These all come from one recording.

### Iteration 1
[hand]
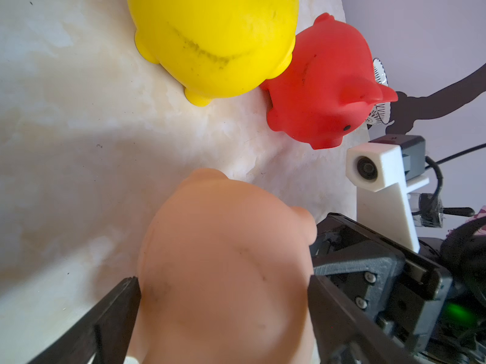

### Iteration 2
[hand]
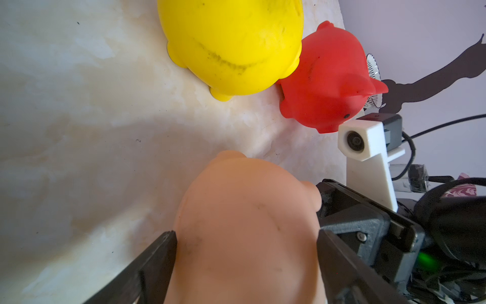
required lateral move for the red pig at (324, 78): right
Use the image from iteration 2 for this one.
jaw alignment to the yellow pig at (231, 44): 0 inches left, then 4 inches up
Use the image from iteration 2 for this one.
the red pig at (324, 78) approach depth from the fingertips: 5 inches
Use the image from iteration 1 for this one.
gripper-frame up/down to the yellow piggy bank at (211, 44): 4 inches up
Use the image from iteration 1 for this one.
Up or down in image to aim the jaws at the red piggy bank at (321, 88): up
